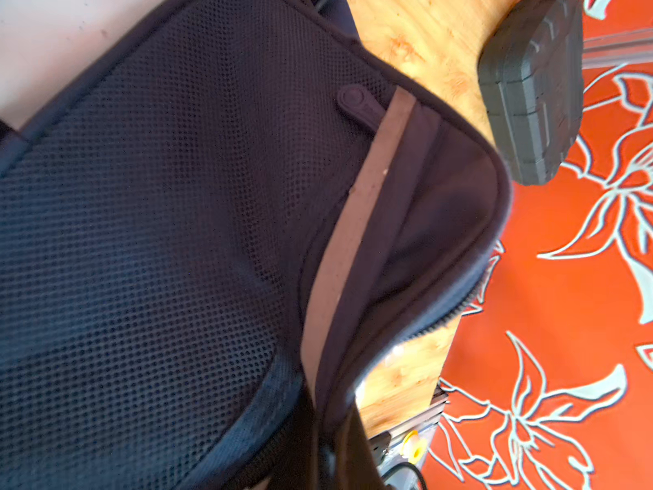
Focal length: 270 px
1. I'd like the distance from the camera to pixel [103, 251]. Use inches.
Maybe 3.9 inches.
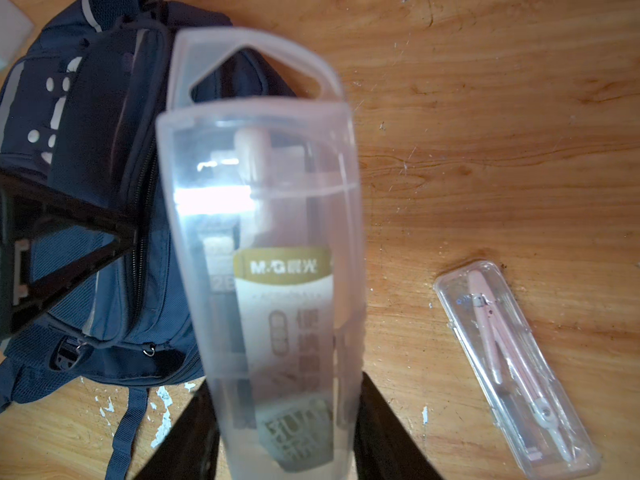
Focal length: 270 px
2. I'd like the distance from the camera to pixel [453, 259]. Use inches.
Maybe 9.4 inches.
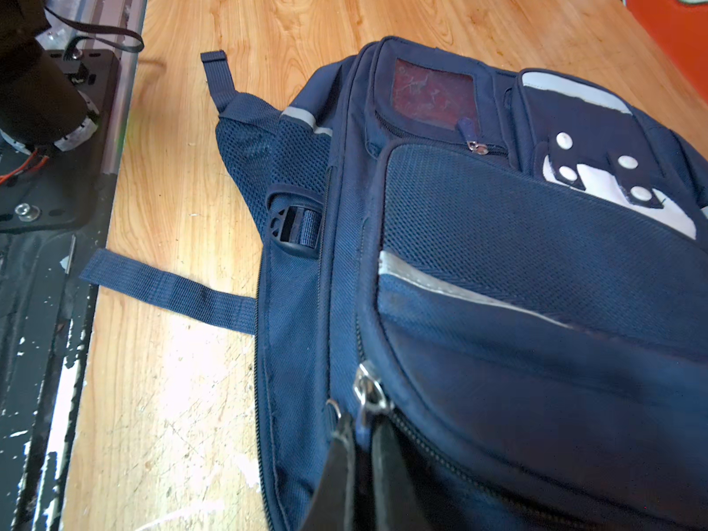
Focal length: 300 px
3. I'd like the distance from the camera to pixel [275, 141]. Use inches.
Maybe 9.4 inches.
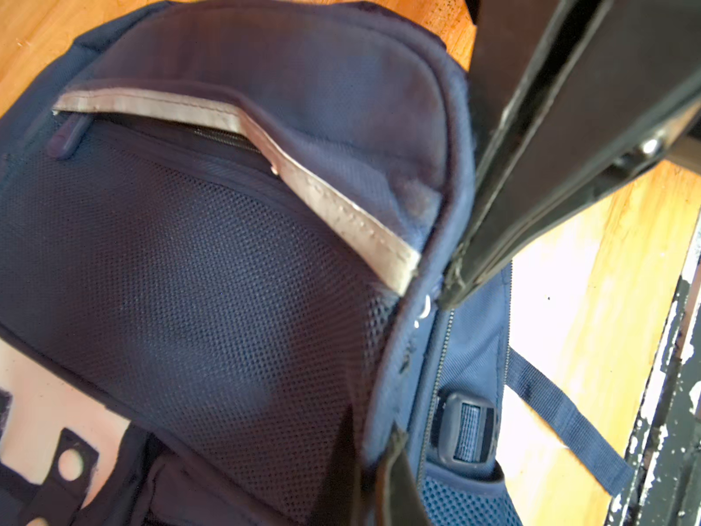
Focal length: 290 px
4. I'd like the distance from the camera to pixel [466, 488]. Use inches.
Maybe 5.7 inches.
